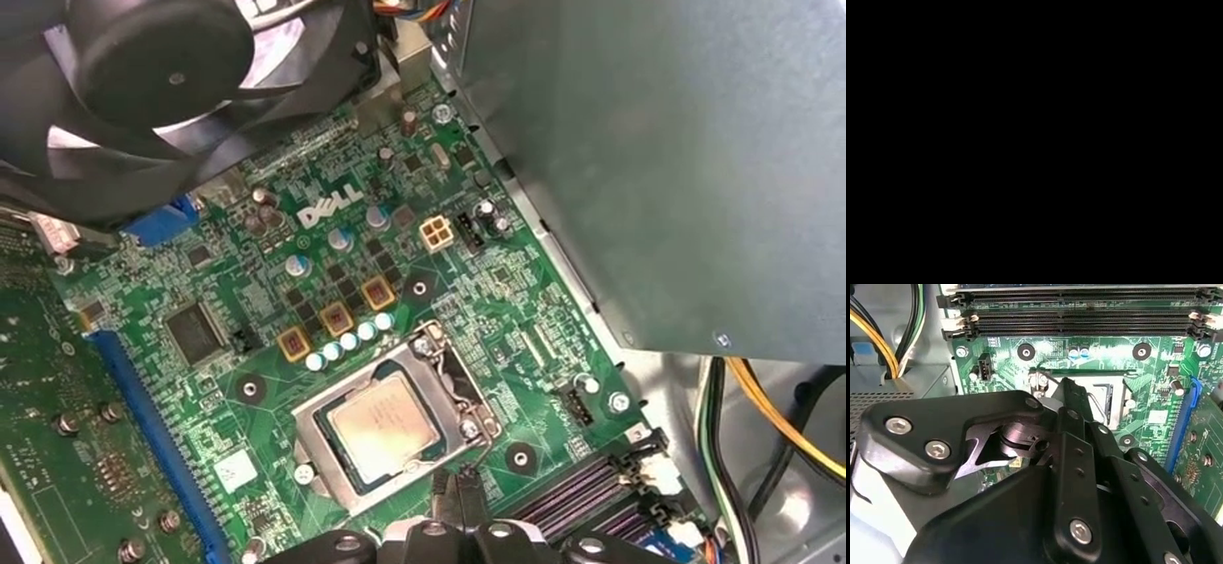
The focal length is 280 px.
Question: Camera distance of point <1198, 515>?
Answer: 9 centimeters

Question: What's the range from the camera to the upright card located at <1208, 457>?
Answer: 16 centimeters

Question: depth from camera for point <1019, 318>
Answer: 17 centimeters

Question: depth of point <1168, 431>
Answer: 21 centimeters

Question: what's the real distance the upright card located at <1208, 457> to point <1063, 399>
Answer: 10 centimeters

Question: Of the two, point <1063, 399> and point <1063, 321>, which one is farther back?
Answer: point <1063, 321>

